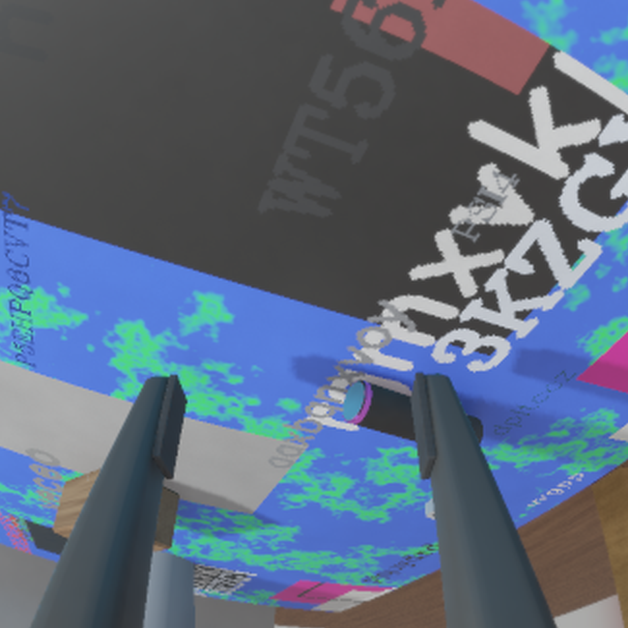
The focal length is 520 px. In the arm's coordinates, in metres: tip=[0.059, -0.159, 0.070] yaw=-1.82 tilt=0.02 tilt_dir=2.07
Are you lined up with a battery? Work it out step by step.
Battery: at (387, 410)
Spot straight below the gripper: (299, 329)
Offset right in the image ≈ 0.026 m
Offset up in the image ≈ -0.025 m
Image right, in the arm's axes = (cos(yaw), sin(yaw)) = (cos(-1.82), sin(-1.82)) = (-0.247, -0.969)
Image up, in the arm's axes = (-sin(yaw), cos(yaw)) = (0.969, -0.247)
Move = offset right · image right + offset up · image up = 0.026 · (-0.247, -0.969) + (-0.025) · (0.969, -0.247) = (-0.031, -0.019) m
Target = tip + move = (0.059, -0.159) + (-0.031, -0.019) = (0.028, -0.178) m
Length of the move = √((-0.031)² + (-0.019)²) = 0.036 m
Lined up (within 0.02 m)? 0.036 ≥ 0.02, so no
